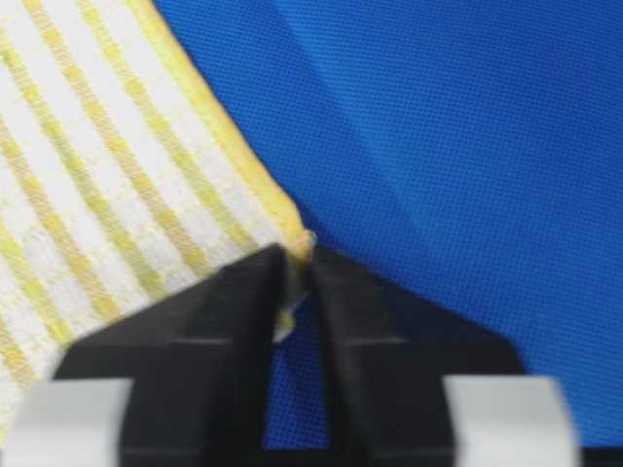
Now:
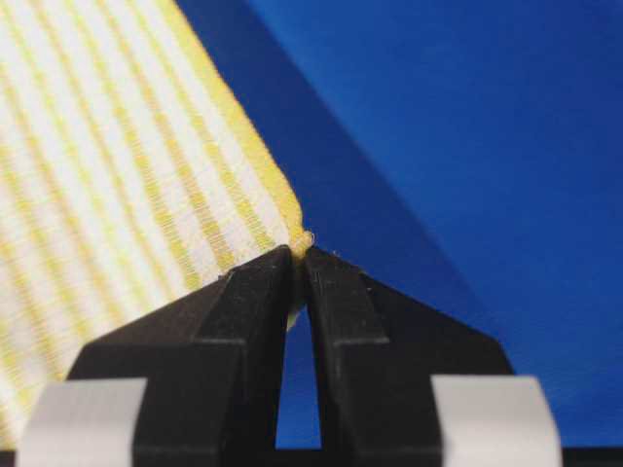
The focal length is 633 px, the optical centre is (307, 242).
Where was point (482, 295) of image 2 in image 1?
[499, 285]
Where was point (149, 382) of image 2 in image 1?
on the gripper
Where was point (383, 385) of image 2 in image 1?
on the gripper
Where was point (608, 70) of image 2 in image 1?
out of view
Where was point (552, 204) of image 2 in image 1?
[590, 159]
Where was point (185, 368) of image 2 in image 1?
on the gripper
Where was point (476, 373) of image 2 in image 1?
on the gripper
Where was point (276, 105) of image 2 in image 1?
[222, 27]
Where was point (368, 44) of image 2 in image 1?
out of view
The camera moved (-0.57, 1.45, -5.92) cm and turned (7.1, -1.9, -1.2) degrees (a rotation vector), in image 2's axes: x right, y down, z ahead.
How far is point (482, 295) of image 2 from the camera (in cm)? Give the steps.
Same point in image 1: (499, 285)
Lens distortion: small
Corrected for the turn = (499, 285) rotated by (-7.1, 1.9, 1.2) degrees = (524, 370)
Shift in y = 370 - 295 = 75 px
Pixels from centre = 370 - 242 = 128 px
Depth = (focal length * move down - pixels from centre * move ahead) / shift = (633 * 1.45 - 128 * (-5.92)) / 75 = (917.85 - (-757.76)) / 75 = 1675.61 / 75 = 22.3 cm
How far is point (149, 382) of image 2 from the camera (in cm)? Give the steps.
Same point in image 1: it moves with the camera, so can't triangulate
Depth by eye: about 8.0 cm
